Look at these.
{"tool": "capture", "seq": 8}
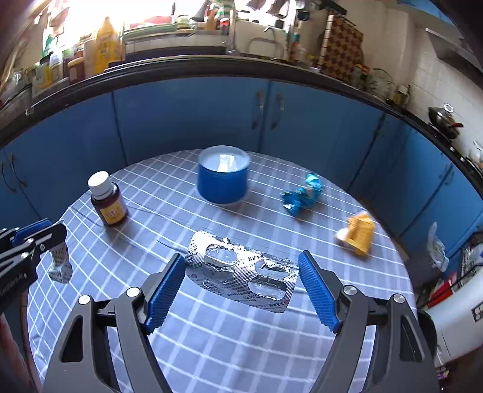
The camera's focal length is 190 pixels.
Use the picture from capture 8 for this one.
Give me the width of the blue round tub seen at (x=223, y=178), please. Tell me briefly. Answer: Looks like 6.9 cm.
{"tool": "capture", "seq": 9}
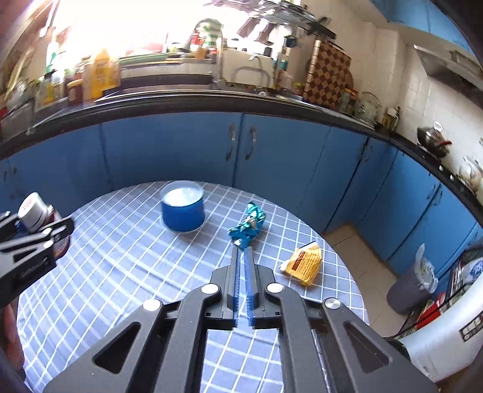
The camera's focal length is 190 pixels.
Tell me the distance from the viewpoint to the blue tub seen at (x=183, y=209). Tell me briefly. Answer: Close to 27.1 cm.
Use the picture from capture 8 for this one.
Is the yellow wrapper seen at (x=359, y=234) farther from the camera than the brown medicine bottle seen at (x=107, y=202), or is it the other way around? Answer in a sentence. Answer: The yellow wrapper is the more distant one.
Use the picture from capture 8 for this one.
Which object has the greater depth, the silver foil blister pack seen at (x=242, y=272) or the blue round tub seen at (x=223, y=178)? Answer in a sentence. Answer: I think the blue round tub.
